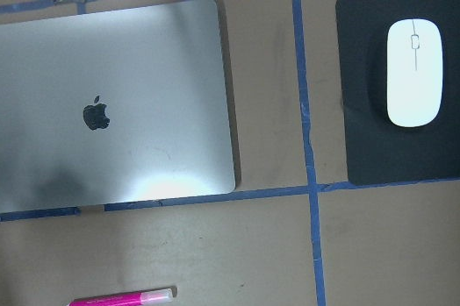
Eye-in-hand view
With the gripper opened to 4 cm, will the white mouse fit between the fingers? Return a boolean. false
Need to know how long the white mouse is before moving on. roughly 11.2 cm
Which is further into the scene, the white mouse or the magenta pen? the magenta pen
